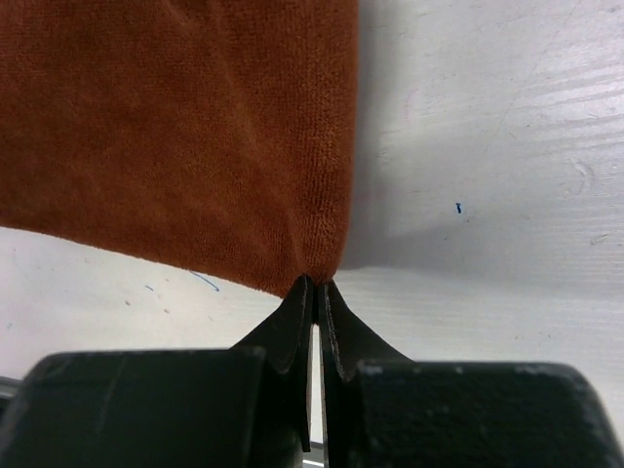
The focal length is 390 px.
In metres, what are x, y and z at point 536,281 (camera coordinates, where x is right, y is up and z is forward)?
(0.077, -0.015, 0.135)

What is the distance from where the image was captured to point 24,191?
192mm

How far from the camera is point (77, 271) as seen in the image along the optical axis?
24.5cm

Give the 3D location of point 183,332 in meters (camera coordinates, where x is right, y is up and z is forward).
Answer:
(-0.085, -0.058, 0.238)

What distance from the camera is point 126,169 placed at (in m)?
0.17

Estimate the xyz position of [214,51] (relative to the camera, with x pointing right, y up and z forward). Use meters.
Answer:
(-0.035, 0.063, 0.127)

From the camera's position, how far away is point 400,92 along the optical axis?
11.9cm

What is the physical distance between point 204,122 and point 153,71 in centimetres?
2.4

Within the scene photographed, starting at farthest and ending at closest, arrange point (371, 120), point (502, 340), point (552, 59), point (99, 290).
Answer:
point (99, 290), point (502, 340), point (371, 120), point (552, 59)

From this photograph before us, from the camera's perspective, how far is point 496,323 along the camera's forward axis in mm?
151

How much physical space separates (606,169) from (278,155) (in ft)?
0.33

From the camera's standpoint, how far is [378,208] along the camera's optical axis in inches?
5.63

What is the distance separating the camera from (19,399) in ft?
0.10

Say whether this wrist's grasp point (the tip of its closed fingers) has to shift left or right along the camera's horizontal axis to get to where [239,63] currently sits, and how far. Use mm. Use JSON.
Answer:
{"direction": "left", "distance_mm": 24}

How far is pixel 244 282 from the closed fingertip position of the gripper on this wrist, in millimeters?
38

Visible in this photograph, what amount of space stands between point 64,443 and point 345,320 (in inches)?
2.93

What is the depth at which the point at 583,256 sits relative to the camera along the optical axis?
125 millimetres

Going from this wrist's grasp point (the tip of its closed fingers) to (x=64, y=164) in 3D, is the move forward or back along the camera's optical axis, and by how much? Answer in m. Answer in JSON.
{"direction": "forward", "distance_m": 0.025}

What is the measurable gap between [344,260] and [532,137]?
0.08 meters

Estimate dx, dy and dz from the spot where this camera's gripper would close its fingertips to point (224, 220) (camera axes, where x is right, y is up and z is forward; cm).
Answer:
(-3.9, 2.6, 1.2)

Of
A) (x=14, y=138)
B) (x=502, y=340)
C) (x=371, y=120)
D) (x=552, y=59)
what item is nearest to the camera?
(x=552, y=59)

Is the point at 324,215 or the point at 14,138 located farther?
the point at 14,138

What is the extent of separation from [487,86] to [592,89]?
0.03 m

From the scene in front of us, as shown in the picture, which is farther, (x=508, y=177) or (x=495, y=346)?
(x=495, y=346)

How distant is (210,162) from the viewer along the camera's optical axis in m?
0.15

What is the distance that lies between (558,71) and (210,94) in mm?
108

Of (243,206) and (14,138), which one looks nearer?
(243,206)
